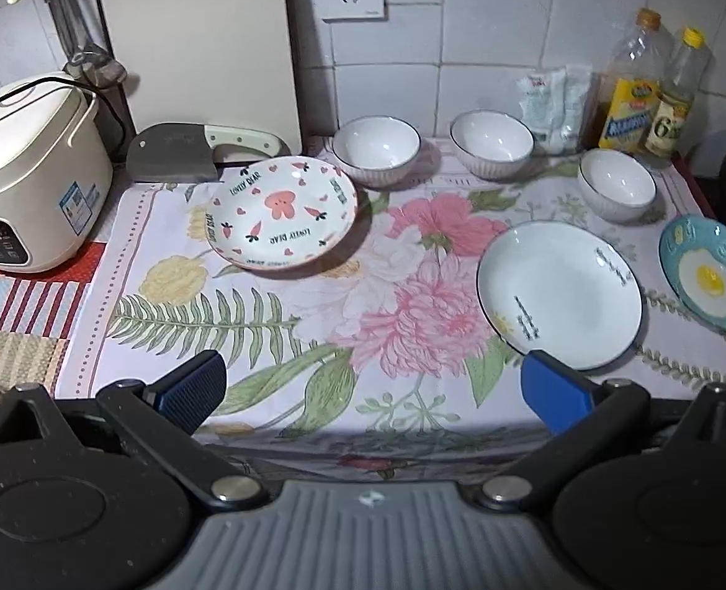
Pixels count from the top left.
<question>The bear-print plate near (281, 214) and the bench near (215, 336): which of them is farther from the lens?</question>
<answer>the bear-print plate</answer>
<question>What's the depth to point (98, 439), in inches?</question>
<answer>3.5 inches</answer>
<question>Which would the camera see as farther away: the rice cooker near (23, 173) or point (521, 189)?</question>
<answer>point (521, 189)</answer>
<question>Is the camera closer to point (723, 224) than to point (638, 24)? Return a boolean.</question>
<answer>false</answer>
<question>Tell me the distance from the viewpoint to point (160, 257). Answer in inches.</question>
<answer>22.4 inches</answer>
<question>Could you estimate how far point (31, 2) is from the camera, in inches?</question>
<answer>17.7 inches</answer>
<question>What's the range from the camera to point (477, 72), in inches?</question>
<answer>23.2 inches</answer>
